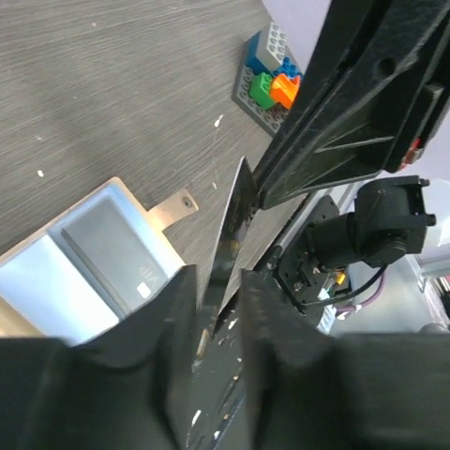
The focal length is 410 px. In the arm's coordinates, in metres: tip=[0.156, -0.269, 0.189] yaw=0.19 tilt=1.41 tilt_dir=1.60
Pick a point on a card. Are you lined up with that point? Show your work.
Card: pixel (232, 235)
Spot straight below the gripper: (33, 343)
Gap right in the picture ≈ 0.004 m
Gap up in the picture ≈ 0.016 m
Picture right, in the arm's axes = (cos(yaw), sin(yaw)) = (cos(0.19), sin(0.19)) = (0.982, 0.189)
Picture up, in the arm's axes = (-sin(yaw), cos(yaw)) = (-0.189, 0.982)
Move = gap right * picture right + gap up * picture up = 0.004 * (0.982, 0.189) + 0.016 * (-0.189, 0.982) = (0.001, 0.016) m
Target = tip + move = (0.156, -0.269) + (0.001, 0.016) = (0.157, -0.253) m
Distance to move = sqrt(0.001^2 + 0.016^2) = 0.016 m
Lined up (within 0.02 m)? 0.016 < 0.02, so yes
